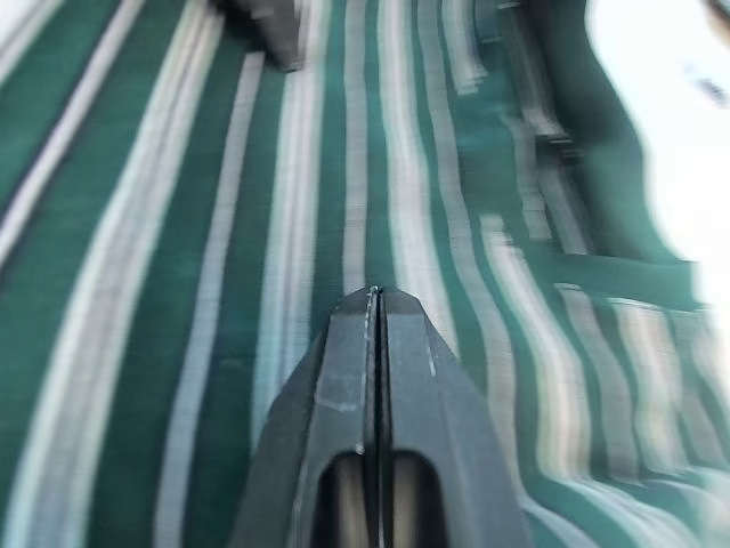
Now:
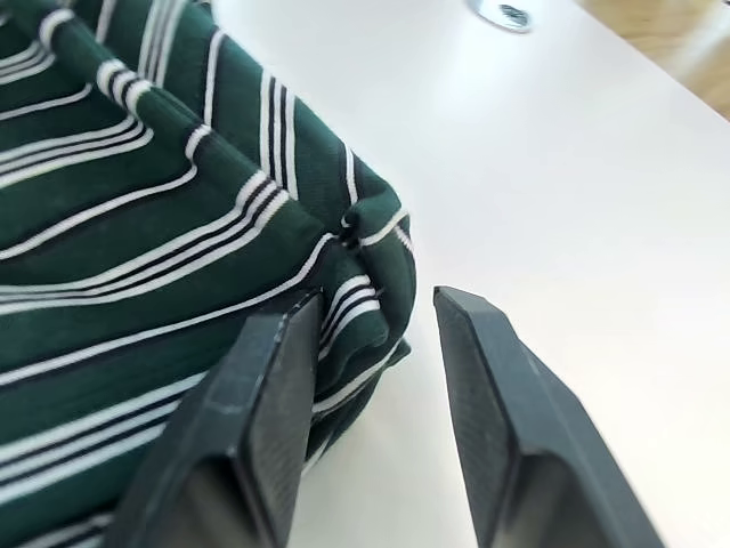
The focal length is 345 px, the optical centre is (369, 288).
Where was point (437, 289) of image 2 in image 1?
moved
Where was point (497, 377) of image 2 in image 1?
on the gripper
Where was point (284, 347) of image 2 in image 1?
on the gripper
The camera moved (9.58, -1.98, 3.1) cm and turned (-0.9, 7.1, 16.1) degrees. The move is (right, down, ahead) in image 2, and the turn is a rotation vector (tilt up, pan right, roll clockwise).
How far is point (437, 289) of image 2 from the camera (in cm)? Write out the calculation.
Same point in image 1: it moved, so can't triangulate
Depth ≈ 8.0 cm
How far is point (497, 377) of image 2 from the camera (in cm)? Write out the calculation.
Same point in image 1: it moves with the camera, so can't triangulate
Depth ≈ 5.7 cm
